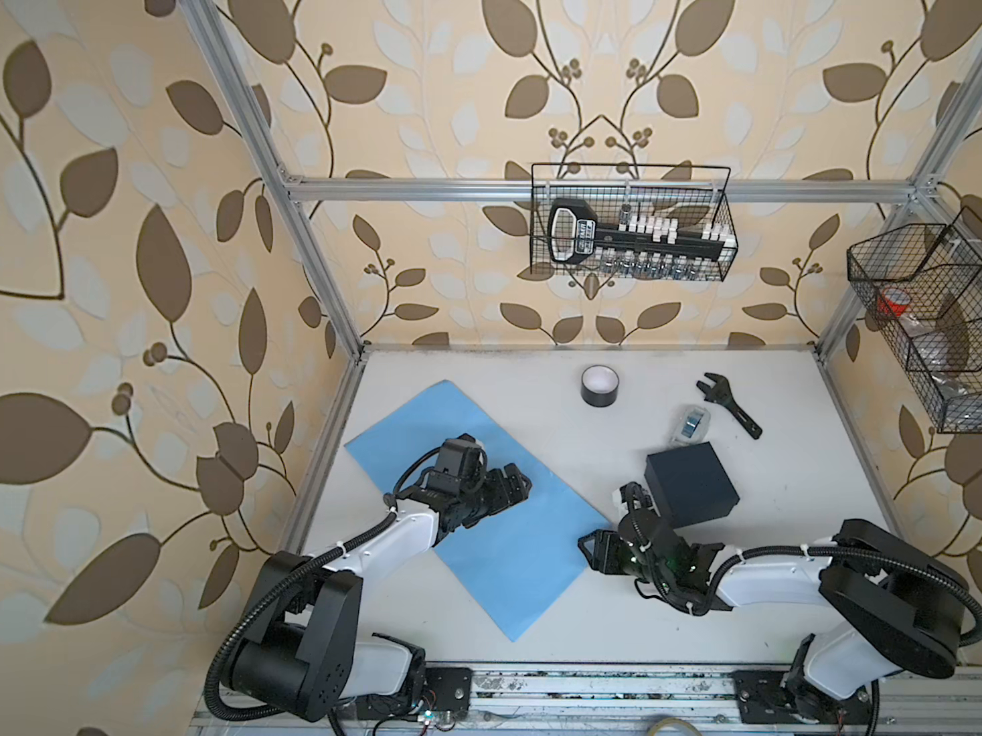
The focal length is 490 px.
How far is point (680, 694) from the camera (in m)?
0.766
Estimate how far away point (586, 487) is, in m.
0.974
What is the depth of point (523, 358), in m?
1.213
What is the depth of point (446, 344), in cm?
127.1
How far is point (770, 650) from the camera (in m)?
0.801
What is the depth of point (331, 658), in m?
0.434
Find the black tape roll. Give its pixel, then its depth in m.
(599, 383), 1.145 m
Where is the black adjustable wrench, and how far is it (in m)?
(720, 392), 1.127 m
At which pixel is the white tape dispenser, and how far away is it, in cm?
(691, 426), 102.1 cm
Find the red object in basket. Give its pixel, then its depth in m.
(893, 302), 0.897 m
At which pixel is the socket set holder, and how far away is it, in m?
(639, 246), 0.858 m
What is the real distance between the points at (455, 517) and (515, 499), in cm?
15.7
